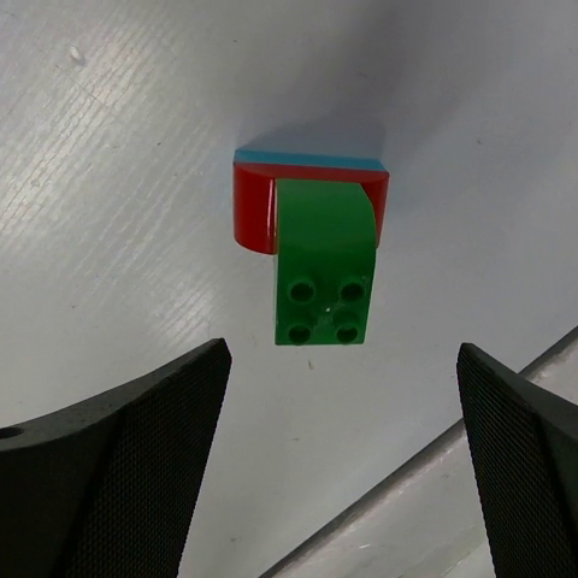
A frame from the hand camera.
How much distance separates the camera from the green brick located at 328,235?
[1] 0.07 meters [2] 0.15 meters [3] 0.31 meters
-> 2
